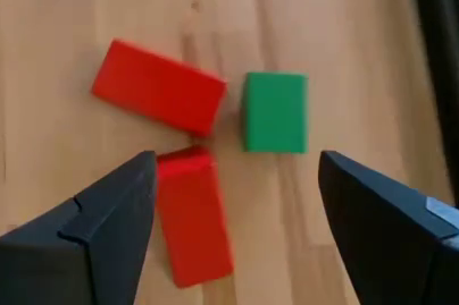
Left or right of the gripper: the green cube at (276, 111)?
Right.
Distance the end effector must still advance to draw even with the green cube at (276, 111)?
Roughly 6.7 centimeters.
